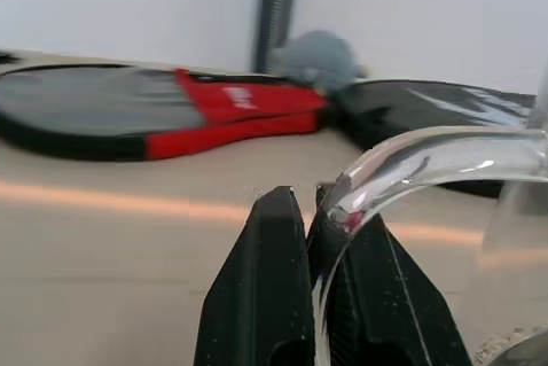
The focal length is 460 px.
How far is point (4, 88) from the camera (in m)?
0.330
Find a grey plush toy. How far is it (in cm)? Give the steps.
Location: (316, 59)
Edges: (290, 78), (349, 46)
Apparent size = √((349 − 290)² + (78 − 46)²) = 67 px
Real size ≈ 6.3 cm
Depth = focal length × real size ÷ apparent size = 460 × 6.3 ÷ 67 = 43.3 cm
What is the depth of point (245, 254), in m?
0.070
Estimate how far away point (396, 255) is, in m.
0.070
